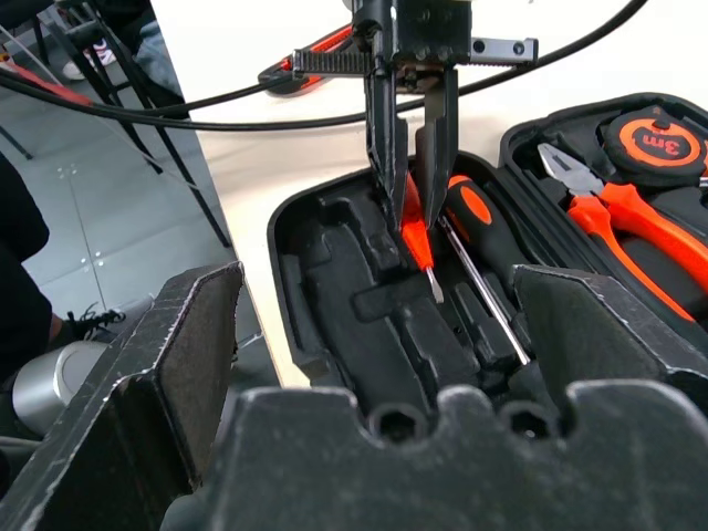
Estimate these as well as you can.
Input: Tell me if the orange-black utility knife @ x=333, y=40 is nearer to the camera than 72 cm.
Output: Yes
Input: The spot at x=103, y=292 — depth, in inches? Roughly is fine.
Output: Around 45 in
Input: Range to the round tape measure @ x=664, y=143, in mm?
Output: Around 261 mm
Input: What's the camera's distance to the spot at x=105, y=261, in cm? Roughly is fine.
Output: Around 121 cm
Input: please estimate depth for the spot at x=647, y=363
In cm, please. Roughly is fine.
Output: Around 6 cm
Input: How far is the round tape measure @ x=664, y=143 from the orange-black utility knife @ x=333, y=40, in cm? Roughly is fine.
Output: Around 26 cm
